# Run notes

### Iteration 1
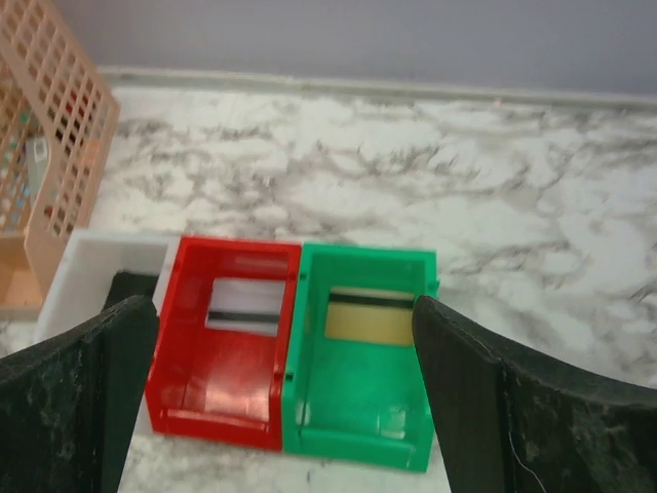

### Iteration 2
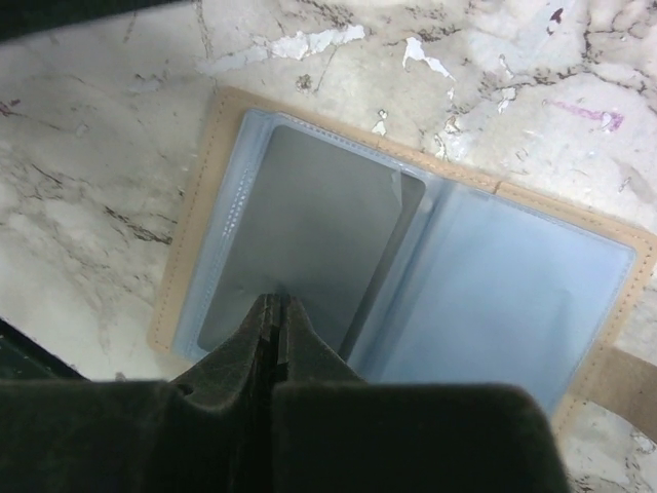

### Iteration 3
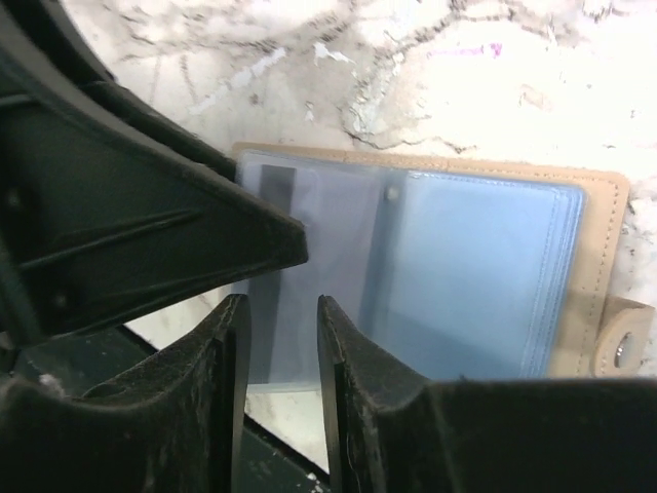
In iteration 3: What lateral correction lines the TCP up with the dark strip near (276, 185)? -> 0.002 m to the left
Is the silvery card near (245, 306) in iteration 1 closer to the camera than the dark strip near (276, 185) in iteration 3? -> No
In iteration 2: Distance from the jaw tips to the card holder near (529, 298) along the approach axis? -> 0.006 m
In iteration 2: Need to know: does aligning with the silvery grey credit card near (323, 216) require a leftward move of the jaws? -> No
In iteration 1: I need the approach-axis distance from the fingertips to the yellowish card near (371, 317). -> 0.155 m
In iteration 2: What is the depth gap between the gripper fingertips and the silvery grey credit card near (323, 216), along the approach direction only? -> 0.031 m
